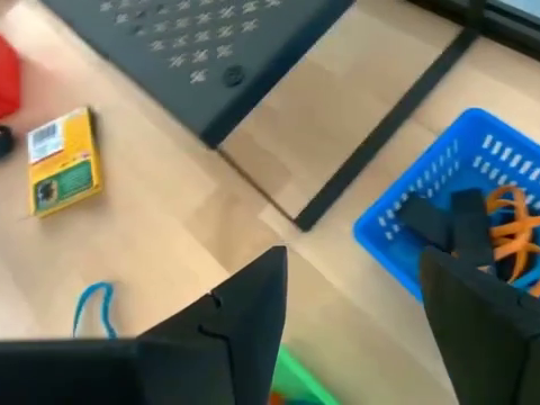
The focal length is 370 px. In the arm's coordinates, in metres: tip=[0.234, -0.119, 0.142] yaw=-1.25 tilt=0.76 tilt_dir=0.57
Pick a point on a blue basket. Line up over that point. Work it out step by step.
Blue basket: pixel (528, 243)
Spot straight below the gripper: (391, 309)
Gap right in the image ≈ 0.087 m
Gap up in the image ≈ 0.036 m
Image right, in the arm's axes = (cos(yaw), sin(yaw)) = (cos(-1.25), sin(-1.25)) = (0.315, -0.949)
Image up, in the arm's axes = (-sin(yaw), cos(yaw)) = (0.949, 0.315)
Move = gap right * image right + gap up * image up = 0.087 * (0.315, -0.949) + 0.036 * (0.949, 0.315) = (0.062, -0.071) m
Target = tip + move = (0.234, -0.119) + (0.062, -0.071) = (0.296, -0.190) m
Length of the move = sqrt(0.062^2 + (-0.071)^2) = 0.094 m
Already lined up (within 0.02 m)? 0.094 >= 0.02, so no
